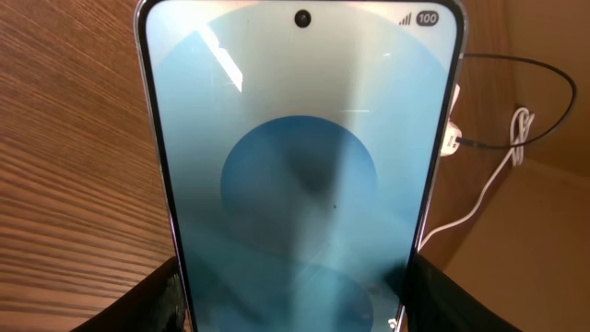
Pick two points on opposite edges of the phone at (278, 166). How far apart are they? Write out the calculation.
True size: about 7.1 cm
Edges: (160, 166), (435, 166)
Size in pixels = 435 - 160 = 275 px
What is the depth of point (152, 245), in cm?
27.3
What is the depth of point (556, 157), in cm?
75.8
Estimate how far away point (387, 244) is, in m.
0.086
